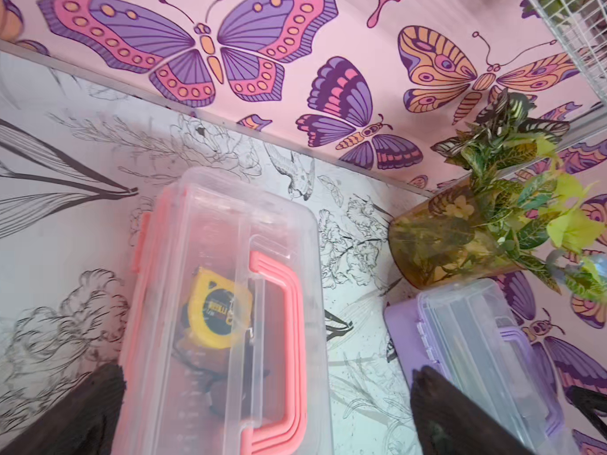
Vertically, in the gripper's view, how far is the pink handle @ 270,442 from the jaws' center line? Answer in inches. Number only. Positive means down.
4.8

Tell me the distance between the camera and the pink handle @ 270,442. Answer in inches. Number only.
7.6

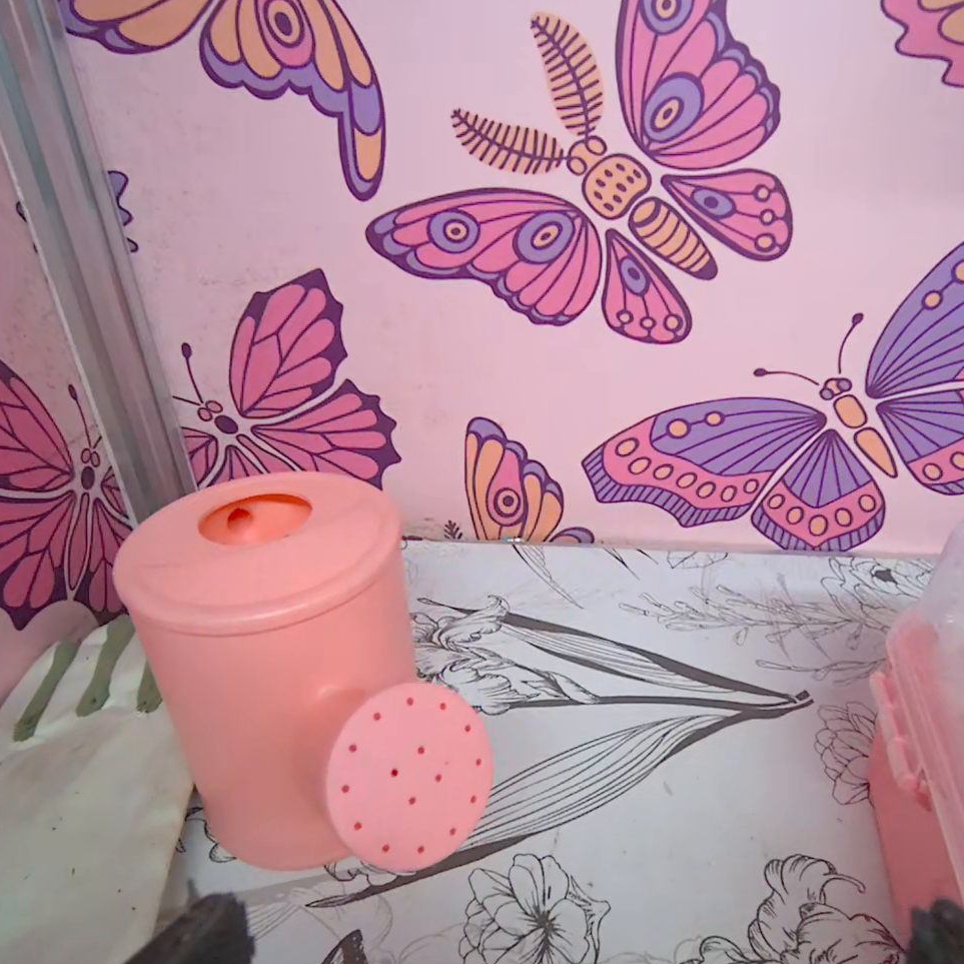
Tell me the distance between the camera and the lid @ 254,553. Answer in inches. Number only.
8.8

